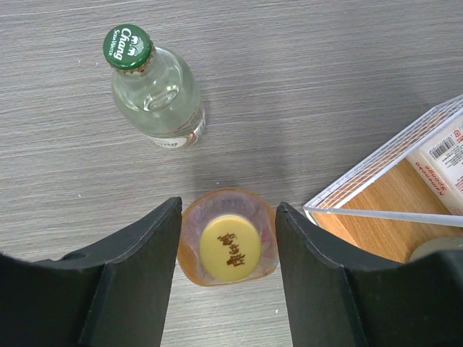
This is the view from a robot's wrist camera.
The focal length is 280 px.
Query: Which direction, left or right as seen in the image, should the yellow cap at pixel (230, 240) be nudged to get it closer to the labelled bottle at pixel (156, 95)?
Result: left
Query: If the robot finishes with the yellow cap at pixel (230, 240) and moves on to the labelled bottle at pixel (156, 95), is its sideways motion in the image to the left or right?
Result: left
